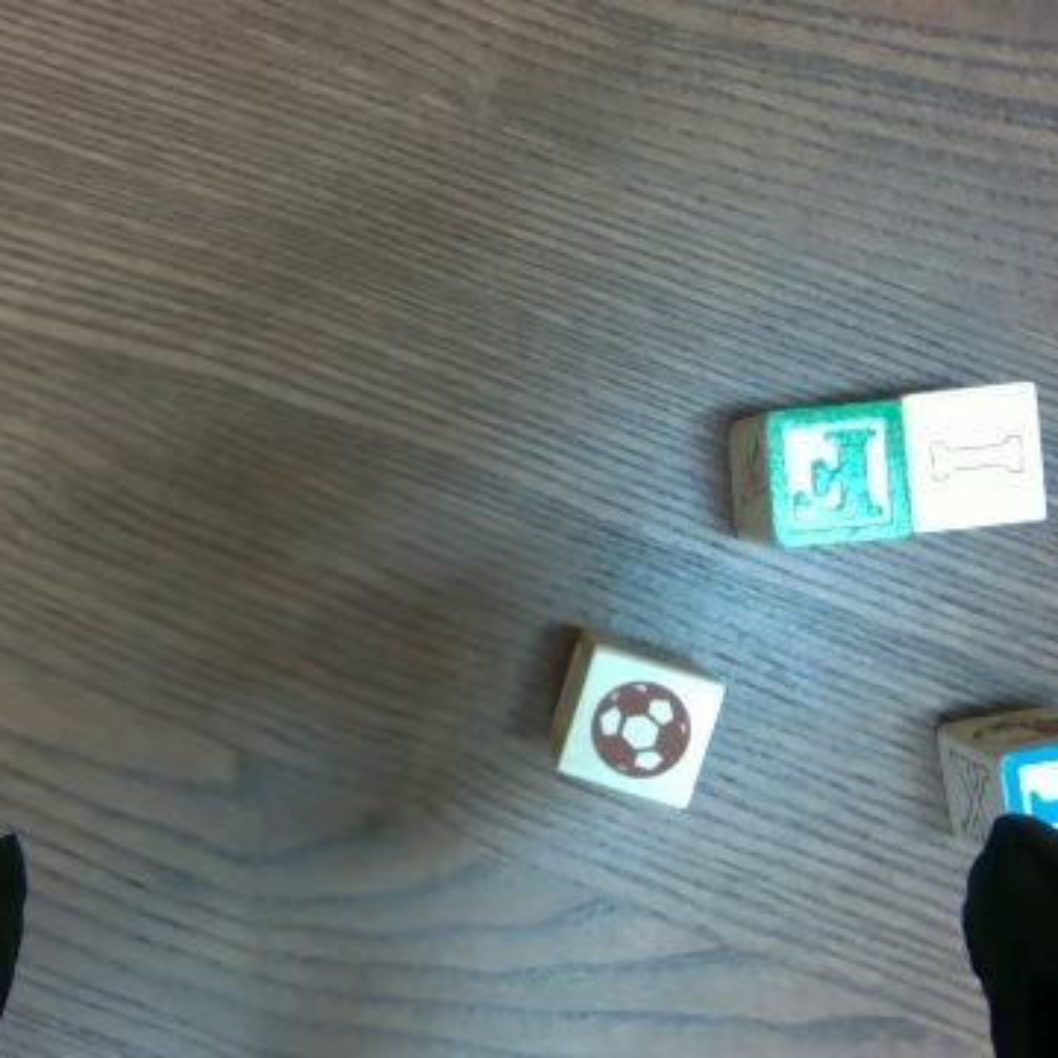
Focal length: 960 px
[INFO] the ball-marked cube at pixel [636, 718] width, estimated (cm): 3.3
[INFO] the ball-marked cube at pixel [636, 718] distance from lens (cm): 21.0
